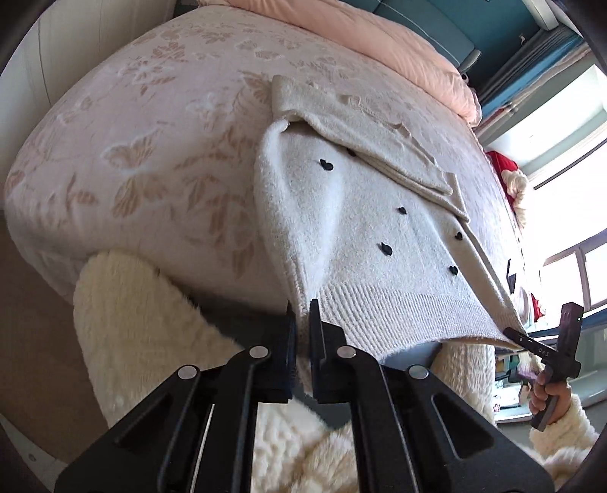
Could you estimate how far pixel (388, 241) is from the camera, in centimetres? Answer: Around 23.8 centimetres.
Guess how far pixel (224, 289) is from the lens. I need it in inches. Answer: Around 9.3 inches.
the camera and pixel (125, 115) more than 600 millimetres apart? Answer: No.
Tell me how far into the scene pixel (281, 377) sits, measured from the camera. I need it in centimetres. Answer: Around 6.8 centimetres.
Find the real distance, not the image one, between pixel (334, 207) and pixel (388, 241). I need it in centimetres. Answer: Around 6.9 centimetres.
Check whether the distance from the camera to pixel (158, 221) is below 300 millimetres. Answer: Yes.
